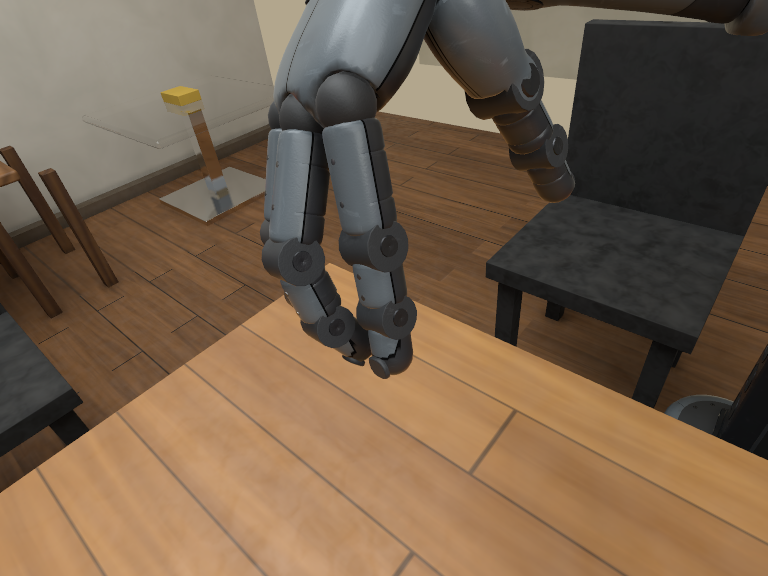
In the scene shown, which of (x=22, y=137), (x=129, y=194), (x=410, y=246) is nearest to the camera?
(x=410, y=246)

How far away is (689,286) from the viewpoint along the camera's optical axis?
3.443ft

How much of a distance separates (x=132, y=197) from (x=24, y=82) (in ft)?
2.455

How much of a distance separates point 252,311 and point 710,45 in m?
1.640

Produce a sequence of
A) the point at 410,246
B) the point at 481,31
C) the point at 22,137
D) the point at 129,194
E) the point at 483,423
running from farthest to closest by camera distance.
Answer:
the point at 129,194, the point at 22,137, the point at 410,246, the point at 483,423, the point at 481,31

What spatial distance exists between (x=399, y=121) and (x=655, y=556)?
3404mm

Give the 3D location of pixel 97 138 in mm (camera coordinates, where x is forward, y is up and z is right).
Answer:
(2658, 849, -1627)

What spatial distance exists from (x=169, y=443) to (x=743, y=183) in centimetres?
131.6

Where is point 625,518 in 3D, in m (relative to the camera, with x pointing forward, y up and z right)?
(0.402, -0.198, 0.207)

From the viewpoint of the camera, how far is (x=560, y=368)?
53.6cm

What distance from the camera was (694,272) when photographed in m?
1.085

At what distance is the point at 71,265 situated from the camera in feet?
7.567

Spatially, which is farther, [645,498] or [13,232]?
[13,232]

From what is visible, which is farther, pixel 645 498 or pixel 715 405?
pixel 715 405

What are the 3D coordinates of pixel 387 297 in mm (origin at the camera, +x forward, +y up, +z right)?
(157, -3, 1)

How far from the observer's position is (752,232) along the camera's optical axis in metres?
1.980

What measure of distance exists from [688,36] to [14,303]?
263.6cm

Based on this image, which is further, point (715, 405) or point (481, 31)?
point (715, 405)

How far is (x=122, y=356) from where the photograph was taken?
1756 millimetres

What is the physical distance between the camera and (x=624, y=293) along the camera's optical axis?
41.43 inches

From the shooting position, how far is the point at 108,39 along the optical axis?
253.4 centimetres

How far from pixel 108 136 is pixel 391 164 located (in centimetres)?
164.7

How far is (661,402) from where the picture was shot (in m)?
1.376
